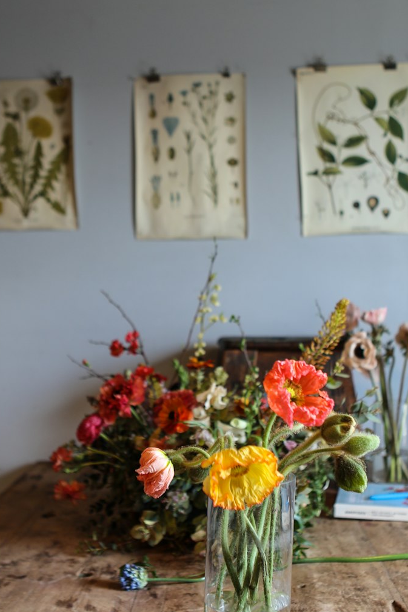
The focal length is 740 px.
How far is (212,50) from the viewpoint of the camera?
2.09 meters

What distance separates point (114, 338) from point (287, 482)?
4.35 ft

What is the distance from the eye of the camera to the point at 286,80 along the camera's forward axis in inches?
81.7

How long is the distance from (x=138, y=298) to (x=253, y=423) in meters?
0.79

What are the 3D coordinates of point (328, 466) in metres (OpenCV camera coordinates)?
(0.26, 0.33, 1.50)

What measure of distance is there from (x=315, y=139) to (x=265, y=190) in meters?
0.19

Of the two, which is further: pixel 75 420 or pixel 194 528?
pixel 75 420

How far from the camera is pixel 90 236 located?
2129 millimetres

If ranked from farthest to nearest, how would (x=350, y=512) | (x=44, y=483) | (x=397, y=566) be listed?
1. (x=44, y=483)
2. (x=350, y=512)
3. (x=397, y=566)

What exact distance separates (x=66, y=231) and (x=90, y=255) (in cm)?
9

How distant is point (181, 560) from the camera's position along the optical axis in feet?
4.58

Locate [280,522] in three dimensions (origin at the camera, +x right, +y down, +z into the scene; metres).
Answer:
(0.09, 0.25, 0.85)

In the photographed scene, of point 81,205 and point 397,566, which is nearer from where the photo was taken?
point 397,566

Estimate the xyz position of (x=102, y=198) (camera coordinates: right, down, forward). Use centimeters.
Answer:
(-29, -30, 212)

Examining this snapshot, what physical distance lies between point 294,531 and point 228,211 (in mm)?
952

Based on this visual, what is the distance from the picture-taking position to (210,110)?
2086 millimetres

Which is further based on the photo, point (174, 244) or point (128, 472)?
point (174, 244)

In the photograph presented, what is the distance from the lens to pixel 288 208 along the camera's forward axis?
6.79ft

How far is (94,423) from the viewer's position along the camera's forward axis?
1.49m

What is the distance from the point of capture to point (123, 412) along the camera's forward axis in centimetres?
145

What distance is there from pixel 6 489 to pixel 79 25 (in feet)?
4.28

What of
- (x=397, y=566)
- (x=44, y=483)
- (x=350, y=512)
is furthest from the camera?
(x=44, y=483)

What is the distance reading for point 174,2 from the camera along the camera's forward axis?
2.10 meters
